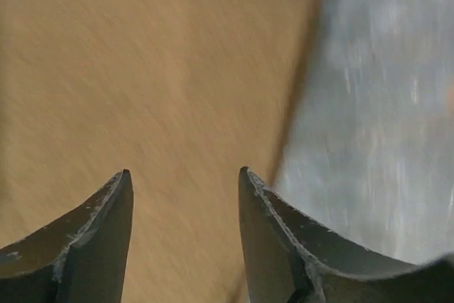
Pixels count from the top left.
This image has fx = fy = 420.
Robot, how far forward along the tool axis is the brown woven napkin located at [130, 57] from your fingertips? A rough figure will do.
~12 centimeters
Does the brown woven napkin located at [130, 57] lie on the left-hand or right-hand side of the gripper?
left
